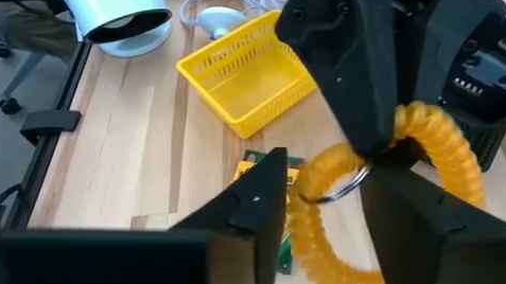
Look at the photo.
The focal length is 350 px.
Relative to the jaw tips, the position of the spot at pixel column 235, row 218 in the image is lower.
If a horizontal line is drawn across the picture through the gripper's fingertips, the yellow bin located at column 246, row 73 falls above it.
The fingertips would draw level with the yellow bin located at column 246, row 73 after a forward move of 0.337 meters.
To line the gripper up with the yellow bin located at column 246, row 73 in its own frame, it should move 0.068 meters left and 0.068 meters down.
